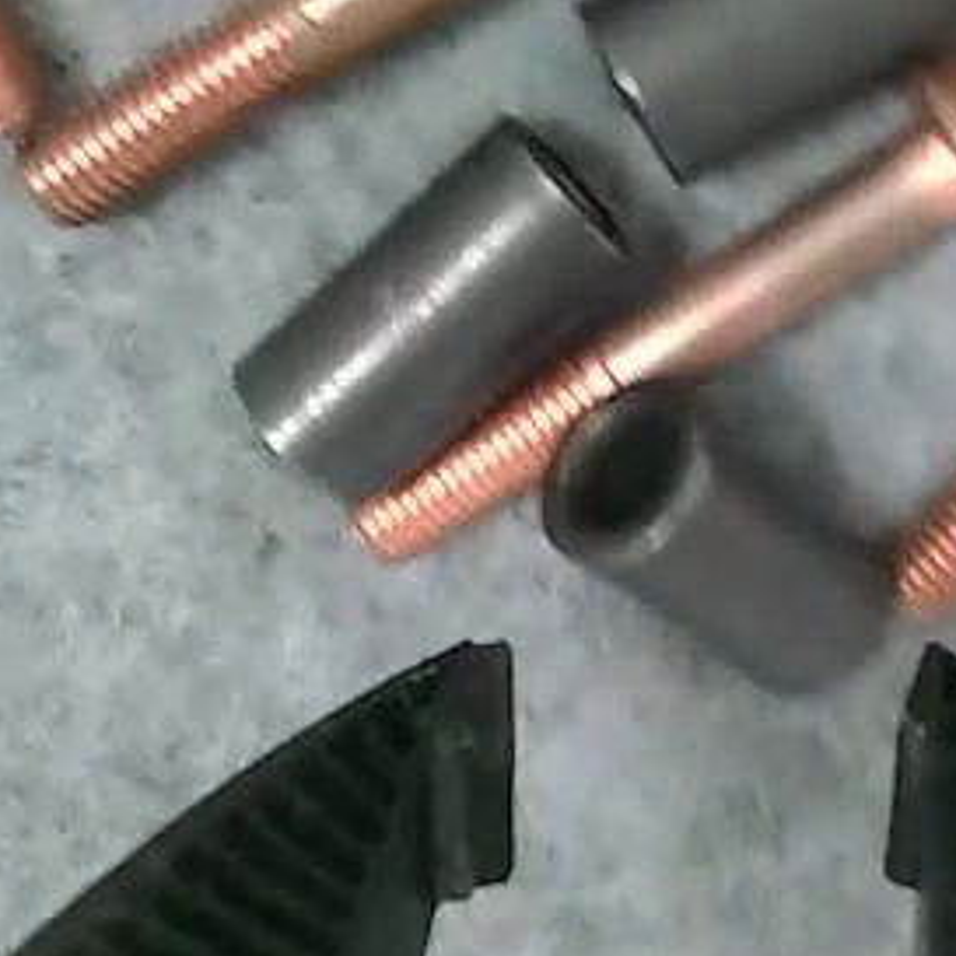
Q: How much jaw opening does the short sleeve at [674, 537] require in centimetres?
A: 1.8 centimetres
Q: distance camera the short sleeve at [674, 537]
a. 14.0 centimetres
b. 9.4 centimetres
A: a
